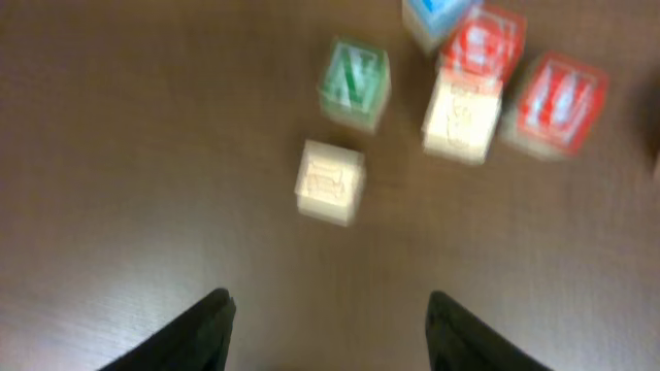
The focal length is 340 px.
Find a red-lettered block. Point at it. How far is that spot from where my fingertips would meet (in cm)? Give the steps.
Where the fingertips would meet: pixel (326, 307), depth ≈ 9.5 cm
Red-lettered block: pixel (551, 116), depth ≈ 16.3 cm
Ahead = object depth − fingertip depth = 16.3 − 9.5 = 6.8 cm
Right of the fingertips ≈ 11.1 cm
Down from the fingertips ≈ -6.8 cm
Distance = √(ahead² + right² + down²) = √(6.8² + 11.1² + (-6.8)²) = 14.7 cm
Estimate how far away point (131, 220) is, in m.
0.251
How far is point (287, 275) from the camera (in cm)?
22.4
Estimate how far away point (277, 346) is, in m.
0.227
